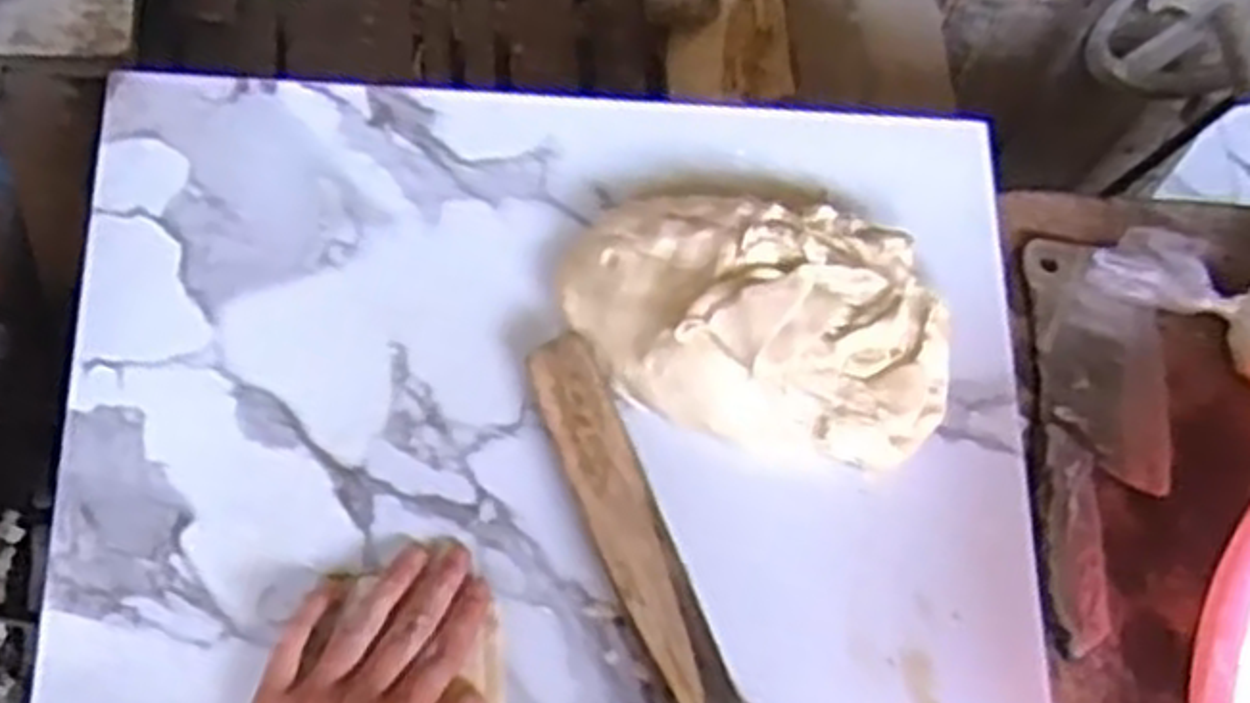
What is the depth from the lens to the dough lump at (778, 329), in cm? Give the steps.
Edge pixels: (559, 295), (949, 346)
Actual span across the line of sight ≈ 20.2 cm
Span in the image = sqrt((949 - 559)^2 + (346 - 295)^2) = 393 px
Focal length ≈ 1320 px
Depth = focal length * actual span / span in the image = 1320 * 20.2 / 393 = 67.8 cm
